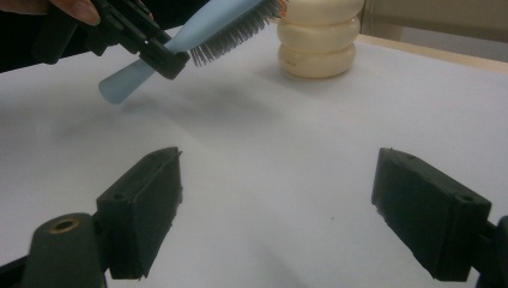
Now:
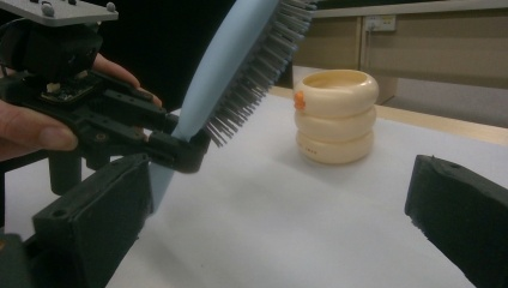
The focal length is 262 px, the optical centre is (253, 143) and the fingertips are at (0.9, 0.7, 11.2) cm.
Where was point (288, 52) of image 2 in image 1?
out of view
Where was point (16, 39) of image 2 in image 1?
out of view
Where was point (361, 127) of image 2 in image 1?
[342, 39]
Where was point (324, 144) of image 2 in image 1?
[303, 56]
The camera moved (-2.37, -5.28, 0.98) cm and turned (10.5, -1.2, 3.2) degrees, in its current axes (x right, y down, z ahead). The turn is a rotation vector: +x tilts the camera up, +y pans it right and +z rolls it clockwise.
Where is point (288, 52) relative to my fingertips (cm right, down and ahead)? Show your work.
In image 1: out of view, so can't triangulate
Estimated depth ≈ 16.4 cm
Right of the camera = (x − centre x) × depth / focal length = (288 − 253) × 16.4 / 262 = 2.2 cm
Down from the camera = (y − centre y) × depth / focal length = (52 − 143) × 16.4 / 262 = -5.7 cm
Offset = (right, down, depth) − fingertips = (2.2, -5.7, 16.4) − (0.9, 0.7, 11.2) = (1.3, -6.4, 5.2) cm
Between the fingers? no
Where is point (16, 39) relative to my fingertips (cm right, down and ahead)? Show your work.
In image 1: out of view, so can't triangulate
Estimated depth ≈ 14.7 cm
Right of the camera ≈ -13.5 cm
Down from the camera ≈ -5.9 cm
Offset = (right, down, depth) − fingertips = (-13.5, -5.9, 14.7) − (0.9, 0.7, 11.2) = (-14.4, -6.6, 3.5) cm
Between the fingers? no
